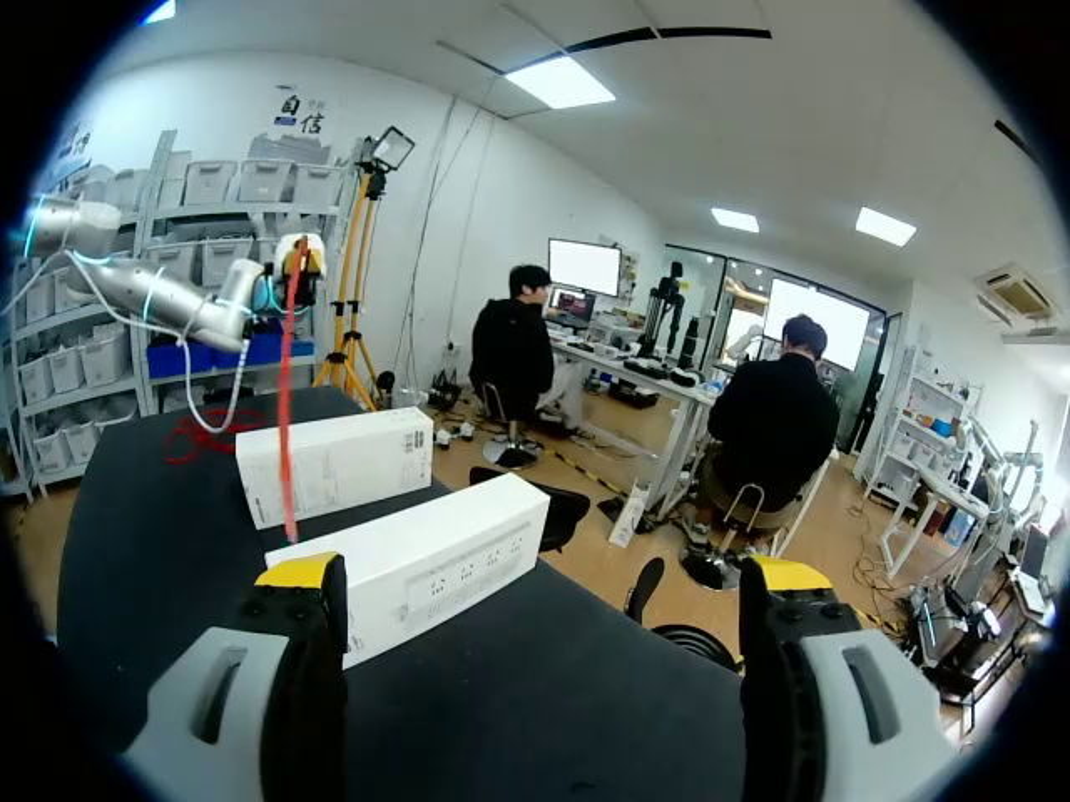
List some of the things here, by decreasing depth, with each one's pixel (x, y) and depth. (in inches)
computer monitor: [574, 264]; 96.0 in
yellow tripod: [336, 366]; 69.6 in
white desk: [694, 403]; 67.3 in
computer monitor: [778, 314]; 63.5 in
white storage bin: [315, 184]; 50.0 in
white rectangular box: [343, 461]; 15.4 in
white rectangular box: [410, 570]; 9.5 in

